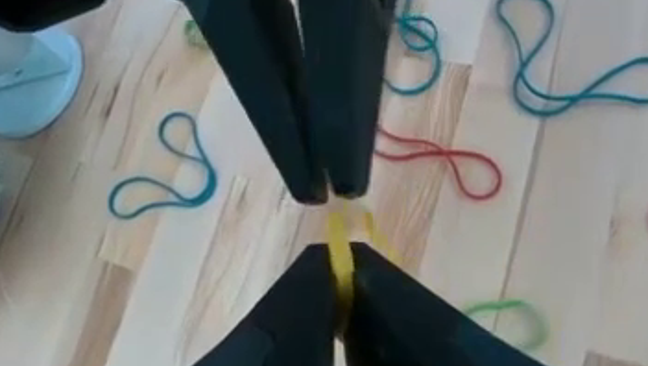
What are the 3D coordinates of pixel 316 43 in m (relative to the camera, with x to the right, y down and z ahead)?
(-0.001, -0.024, 0.101)

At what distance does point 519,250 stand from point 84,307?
0.277m

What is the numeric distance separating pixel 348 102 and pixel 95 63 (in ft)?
1.361

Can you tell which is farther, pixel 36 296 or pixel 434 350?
pixel 36 296

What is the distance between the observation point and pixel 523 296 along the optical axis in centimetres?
31.3

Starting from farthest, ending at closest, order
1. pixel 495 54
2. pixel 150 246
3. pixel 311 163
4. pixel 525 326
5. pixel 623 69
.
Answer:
pixel 150 246 > pixel 495 54 > pixel 623 69 > pixel 525 326 > pixel 311 163

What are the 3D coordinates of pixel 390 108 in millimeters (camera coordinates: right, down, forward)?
(40, -46, 371)

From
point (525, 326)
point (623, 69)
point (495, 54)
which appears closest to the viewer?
point (525, 326)

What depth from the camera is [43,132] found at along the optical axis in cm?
45.7

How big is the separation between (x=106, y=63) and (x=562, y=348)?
37.2 cm

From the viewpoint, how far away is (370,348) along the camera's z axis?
0.084 m

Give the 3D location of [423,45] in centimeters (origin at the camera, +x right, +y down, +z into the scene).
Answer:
(6.2, -8.6, 37.8)

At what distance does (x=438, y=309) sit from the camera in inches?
3.13

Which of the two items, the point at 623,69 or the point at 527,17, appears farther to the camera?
the point at 527,17

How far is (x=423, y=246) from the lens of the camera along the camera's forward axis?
33.7cm

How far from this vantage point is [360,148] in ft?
0.340

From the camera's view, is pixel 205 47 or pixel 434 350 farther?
pixel 205 47

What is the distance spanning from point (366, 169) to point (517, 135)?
0.841 feet

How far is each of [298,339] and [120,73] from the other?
0.424 m

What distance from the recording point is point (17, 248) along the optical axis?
427 mm

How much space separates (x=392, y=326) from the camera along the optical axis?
2.95 inches

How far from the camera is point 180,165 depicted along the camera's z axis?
406mm

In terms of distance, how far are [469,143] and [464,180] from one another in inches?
0.89
